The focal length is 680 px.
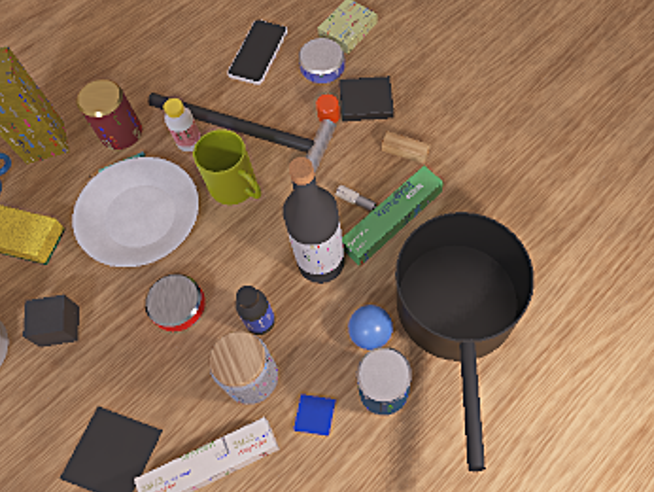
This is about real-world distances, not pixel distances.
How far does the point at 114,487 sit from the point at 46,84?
73.5 centimetres

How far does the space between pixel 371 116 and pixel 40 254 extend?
1.922ft

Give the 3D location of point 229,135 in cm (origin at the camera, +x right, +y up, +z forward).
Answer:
(-15.5, 17.9, 111.2)

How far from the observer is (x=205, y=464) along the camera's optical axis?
966mm

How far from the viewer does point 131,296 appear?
111.7cm

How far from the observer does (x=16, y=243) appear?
1.126m

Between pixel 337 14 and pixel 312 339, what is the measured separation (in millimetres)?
631

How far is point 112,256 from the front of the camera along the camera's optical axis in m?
1.129

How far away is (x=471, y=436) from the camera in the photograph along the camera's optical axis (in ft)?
2.798

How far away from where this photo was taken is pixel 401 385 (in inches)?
35.98

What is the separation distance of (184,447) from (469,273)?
0.499 m

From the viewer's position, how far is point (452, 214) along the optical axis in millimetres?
1005

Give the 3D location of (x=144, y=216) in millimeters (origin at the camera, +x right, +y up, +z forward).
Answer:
(-300, 50, 1169)

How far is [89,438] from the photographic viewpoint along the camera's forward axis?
1.031 meters
